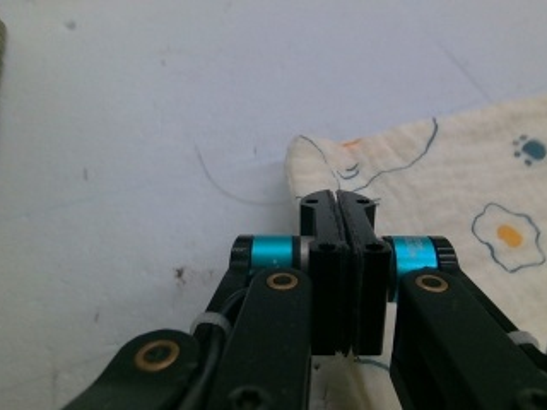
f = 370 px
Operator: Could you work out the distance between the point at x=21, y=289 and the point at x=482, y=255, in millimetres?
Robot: Somewhere around 150 millimetres.
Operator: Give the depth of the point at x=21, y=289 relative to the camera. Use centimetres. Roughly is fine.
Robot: 12 centimetres, roughly.
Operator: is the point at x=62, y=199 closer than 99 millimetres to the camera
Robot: No.
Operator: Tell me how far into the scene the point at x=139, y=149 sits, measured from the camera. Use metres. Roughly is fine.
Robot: Estimated at 0.15 metres.
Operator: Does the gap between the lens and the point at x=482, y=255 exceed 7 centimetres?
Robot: Yes.
